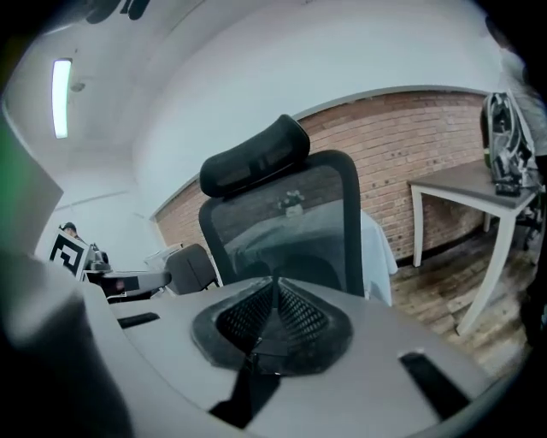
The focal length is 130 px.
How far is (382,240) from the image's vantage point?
340 mm

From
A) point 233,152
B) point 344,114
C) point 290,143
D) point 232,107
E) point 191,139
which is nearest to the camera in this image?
point 290,143

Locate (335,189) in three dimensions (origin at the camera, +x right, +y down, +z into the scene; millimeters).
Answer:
(145, -67, 288)

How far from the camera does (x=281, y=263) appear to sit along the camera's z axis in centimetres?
34.8

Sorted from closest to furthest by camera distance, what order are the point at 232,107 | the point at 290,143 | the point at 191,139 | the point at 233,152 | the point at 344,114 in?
the point at 290,143, the point at 233,152, the point at 344,114, the point at 232,107, the point at 191,139

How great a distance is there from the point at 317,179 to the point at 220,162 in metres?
0.30

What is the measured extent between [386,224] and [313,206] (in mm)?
920

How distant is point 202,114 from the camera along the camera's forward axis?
3.098ft

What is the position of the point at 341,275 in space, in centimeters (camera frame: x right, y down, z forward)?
(17.0, 14.6, 29.1)

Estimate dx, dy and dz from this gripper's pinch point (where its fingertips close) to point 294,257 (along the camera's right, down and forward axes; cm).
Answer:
(6.0, 5.3, 22.9)

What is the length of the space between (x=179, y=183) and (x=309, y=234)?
1.61m

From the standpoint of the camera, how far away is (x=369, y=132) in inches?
26.92

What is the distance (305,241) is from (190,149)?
1451 mm

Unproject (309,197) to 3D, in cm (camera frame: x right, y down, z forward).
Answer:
(8.8, -5.1, 31.5)

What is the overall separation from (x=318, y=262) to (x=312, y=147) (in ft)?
2.78

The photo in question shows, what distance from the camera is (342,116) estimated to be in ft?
2.35

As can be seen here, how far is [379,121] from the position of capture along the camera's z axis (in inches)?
24.73

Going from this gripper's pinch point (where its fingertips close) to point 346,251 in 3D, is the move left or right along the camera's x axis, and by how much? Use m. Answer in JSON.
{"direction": "right", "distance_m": 0.182}

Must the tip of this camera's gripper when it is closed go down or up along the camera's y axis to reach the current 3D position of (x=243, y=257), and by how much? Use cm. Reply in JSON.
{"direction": "down", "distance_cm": 7.1}

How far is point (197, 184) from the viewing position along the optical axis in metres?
1.34

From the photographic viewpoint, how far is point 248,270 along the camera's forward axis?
15.05 inches

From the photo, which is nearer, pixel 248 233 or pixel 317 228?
pixel 317 228

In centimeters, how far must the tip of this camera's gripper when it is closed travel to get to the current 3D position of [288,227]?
24.0

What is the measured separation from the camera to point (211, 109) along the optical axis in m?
0.90

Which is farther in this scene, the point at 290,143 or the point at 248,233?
the point at 248,233

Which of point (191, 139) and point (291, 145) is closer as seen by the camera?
point (291, 145)

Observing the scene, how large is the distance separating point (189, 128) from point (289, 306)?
1641 millimetres
